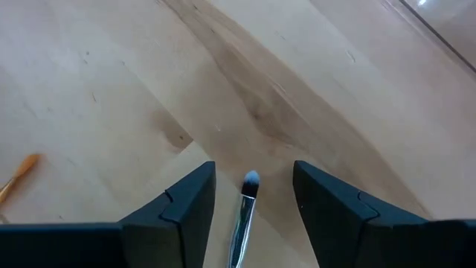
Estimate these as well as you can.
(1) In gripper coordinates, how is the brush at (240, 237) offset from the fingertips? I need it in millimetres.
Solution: Left 9 millimetres, down 23 millimetres, back 15 millimetres
